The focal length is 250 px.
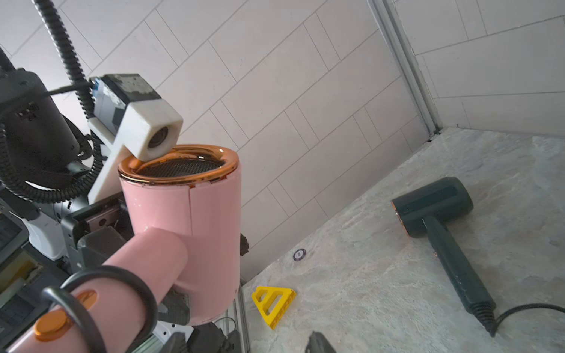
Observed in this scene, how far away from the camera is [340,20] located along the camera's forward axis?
2.339ft

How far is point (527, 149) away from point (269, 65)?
56.7 cm

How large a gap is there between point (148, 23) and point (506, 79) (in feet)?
2.587

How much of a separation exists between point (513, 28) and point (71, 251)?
721 mm

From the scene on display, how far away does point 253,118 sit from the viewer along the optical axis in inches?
28.42

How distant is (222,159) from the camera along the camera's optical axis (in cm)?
17.3

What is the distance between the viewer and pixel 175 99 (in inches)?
25.96

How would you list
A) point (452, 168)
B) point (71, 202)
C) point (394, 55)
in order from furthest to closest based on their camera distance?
point (394, 55), point (452, 168), point (71, 202)

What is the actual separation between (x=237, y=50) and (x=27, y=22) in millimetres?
491

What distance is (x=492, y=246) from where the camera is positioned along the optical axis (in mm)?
451

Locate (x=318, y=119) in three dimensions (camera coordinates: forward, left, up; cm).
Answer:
(76.5, -9.7, 14.8)

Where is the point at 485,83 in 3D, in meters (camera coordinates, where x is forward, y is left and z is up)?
(0.632, -0.428, 0.181)

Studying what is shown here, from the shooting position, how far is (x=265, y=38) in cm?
68.0

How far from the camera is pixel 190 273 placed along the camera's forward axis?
15.2 cm

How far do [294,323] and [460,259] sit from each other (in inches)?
12.79

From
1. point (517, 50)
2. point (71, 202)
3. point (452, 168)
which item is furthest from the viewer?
point (452, 168)

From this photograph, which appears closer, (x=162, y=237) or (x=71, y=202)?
(x=162, y=237)

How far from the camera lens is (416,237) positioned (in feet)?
1.786

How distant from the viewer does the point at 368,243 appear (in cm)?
60.3

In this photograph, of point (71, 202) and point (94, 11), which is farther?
point (94, 11)

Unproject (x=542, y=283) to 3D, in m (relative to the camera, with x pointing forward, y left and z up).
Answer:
(0.379, -0.339, -0.134)

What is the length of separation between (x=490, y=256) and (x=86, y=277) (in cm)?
53.7

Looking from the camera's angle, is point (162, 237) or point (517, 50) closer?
point (162, 237)
